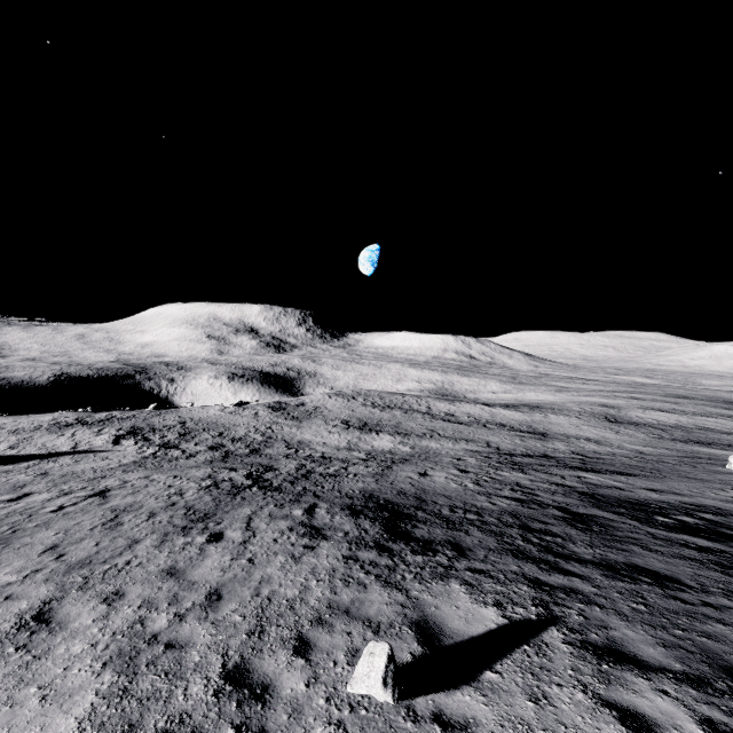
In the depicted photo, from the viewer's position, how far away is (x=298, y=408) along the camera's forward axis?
55375 mm

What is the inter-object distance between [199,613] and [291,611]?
1.60 meters

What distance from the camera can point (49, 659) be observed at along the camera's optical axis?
534cm

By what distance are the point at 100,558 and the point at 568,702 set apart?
9924 millimetres

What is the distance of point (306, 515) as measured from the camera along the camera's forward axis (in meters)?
12.1

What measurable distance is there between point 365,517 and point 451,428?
34.0 meters

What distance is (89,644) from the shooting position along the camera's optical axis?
564cm

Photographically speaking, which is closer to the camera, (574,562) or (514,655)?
(514,655)

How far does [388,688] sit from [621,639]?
12.3 feet

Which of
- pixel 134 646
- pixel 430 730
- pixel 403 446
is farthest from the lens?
pixel 403 446

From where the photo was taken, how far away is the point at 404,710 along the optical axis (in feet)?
14.2

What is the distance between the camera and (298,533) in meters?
10.5

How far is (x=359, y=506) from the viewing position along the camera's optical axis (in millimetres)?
13297

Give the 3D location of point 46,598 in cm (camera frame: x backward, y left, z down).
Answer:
(-703, 614, 445)

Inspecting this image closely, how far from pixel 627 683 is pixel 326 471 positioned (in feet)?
57.4

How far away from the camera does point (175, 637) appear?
579cm

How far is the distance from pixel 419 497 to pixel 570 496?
662cm

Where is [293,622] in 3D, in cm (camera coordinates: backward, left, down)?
(-619, 123, 432)

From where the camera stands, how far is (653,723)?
4.01 meters

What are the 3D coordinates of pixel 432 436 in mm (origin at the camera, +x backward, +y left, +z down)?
(-38625, -6940, 7423)

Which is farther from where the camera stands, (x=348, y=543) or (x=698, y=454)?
(x=698, y=454)

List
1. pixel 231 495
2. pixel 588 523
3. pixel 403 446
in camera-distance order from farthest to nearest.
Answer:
pixel 403 446
pixel 231 495
pixel 588 523

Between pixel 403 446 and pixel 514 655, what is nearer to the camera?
pixel 514 655
